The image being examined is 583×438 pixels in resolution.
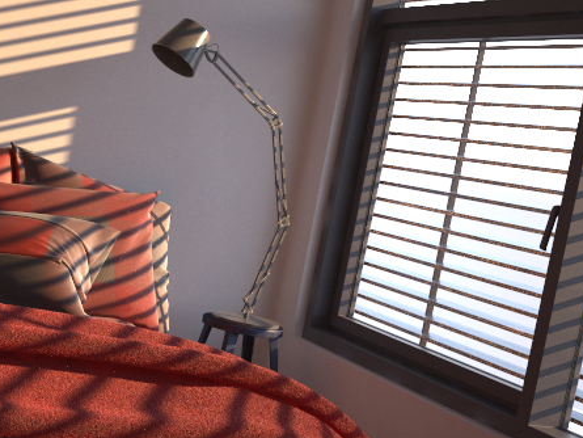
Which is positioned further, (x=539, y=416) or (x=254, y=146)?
(x=254, y=146)

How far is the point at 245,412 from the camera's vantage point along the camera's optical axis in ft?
9.39

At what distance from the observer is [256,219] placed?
5.15 metres

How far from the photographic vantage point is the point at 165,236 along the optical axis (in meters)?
4.67

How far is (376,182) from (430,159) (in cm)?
38

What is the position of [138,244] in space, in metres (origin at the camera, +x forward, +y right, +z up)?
(4.19, -0.56, -0.09)

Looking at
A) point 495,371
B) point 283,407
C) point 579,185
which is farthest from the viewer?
point 495,371

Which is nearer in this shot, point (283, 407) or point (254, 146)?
point (283, 407)

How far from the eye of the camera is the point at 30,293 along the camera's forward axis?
3575mm

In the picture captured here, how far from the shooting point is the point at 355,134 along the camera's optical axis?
198 inches

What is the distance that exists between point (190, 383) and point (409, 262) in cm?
189

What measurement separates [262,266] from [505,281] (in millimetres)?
1042

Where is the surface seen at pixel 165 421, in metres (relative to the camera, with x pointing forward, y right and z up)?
(2.67, -0.29, -0.47)

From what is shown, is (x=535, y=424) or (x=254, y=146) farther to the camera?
(x=254, y=146)

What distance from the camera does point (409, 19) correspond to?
15.8 feet

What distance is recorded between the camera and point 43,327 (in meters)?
3.03

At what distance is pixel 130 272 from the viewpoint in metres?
4.09

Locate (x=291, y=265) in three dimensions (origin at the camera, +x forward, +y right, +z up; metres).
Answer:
(5.17, 0.00, -0.21)

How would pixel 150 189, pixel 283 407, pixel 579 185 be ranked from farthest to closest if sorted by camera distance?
pixel 150 189 > pixel 579 185 > pixel 283 407

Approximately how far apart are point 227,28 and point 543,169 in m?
1.59

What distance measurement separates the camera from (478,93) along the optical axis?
175 inches

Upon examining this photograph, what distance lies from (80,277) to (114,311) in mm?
266

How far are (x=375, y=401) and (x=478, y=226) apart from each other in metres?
0.76
